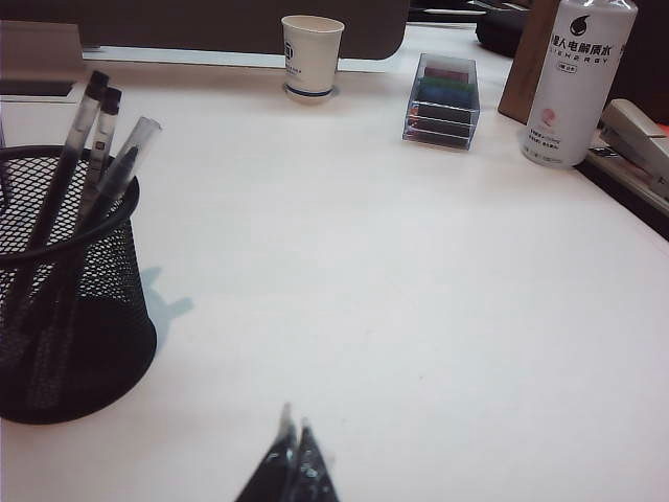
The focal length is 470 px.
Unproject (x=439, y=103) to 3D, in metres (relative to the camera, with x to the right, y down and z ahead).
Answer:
(0.106, -0.157, 0.511)

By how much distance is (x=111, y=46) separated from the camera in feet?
2.024

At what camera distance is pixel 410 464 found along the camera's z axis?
0.723 feet

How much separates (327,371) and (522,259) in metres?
0.187

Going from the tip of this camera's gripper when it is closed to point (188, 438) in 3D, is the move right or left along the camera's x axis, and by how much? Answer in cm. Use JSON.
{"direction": "left", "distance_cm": 6.1}

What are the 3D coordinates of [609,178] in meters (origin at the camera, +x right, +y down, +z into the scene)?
(0.273, -0.072, 0.484)

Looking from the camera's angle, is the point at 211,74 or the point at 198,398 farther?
the point at 211,74

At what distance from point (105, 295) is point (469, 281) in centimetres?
23.2

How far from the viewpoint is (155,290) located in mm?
296

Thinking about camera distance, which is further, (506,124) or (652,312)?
(506,124)

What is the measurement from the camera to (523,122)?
0.597 metres

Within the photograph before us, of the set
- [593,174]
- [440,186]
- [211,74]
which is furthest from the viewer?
[211,74]

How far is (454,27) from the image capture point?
1042mm

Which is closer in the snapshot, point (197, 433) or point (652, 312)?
point (197, 433)

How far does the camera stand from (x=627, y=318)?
0.319 meters

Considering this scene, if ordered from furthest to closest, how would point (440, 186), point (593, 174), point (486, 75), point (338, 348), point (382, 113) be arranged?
point (486, 75) → point (382, 113) → point (593, 174) → point (440, 186) → point (338, 348)

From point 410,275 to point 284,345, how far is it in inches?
4.27

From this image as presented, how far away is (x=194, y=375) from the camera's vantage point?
24.8 centimetres

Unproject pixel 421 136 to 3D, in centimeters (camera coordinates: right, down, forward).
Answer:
(8.9, -12.3, 51.9)

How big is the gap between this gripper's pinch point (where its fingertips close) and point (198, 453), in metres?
0.142

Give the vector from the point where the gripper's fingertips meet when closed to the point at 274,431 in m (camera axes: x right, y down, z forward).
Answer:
(-0.023, 0.050, 0.132)

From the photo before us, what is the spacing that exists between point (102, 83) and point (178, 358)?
0.140 meters

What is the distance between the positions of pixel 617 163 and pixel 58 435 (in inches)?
20.60

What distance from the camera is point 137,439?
21.7cm

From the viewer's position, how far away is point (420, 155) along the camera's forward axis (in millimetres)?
495

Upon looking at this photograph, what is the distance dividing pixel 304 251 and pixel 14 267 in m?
0.200

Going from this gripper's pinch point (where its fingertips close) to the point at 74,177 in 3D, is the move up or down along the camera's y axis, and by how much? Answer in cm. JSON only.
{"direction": "up", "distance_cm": 7.0}
